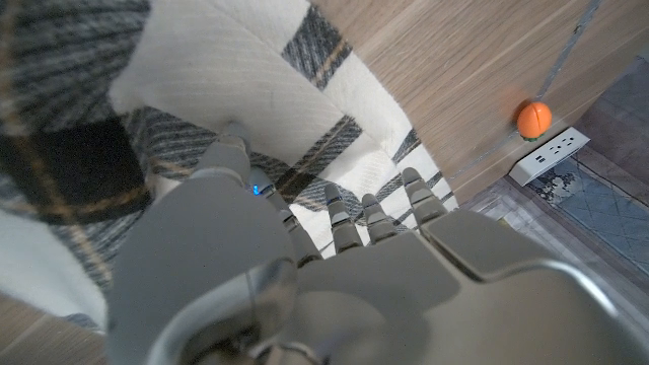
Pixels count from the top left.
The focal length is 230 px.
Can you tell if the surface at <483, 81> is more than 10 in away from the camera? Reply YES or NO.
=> NO
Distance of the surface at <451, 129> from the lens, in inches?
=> around 8.1 in
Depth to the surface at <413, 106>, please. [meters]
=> around 0.163 m
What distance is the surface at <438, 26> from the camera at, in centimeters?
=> around 12.7 cm
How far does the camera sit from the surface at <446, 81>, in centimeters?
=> around 16.1 cm
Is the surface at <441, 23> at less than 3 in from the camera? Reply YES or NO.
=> NO
